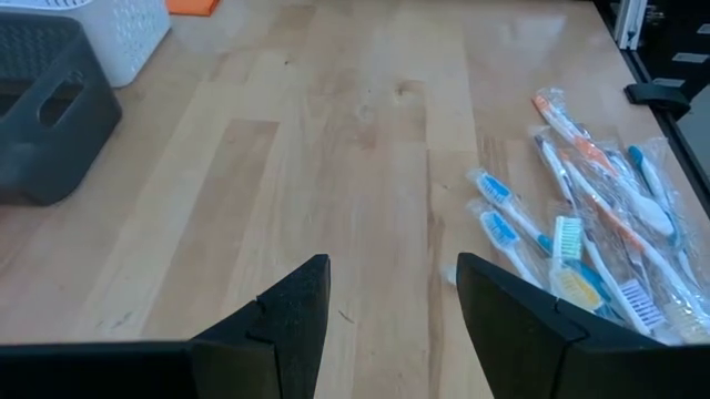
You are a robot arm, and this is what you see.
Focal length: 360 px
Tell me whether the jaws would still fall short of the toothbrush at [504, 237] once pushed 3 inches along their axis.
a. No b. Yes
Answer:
b
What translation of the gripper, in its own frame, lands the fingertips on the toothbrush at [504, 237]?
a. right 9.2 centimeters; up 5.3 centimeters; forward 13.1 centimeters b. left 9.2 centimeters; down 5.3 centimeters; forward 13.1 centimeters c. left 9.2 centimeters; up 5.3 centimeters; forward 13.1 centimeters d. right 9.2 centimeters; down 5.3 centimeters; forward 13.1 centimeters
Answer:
d
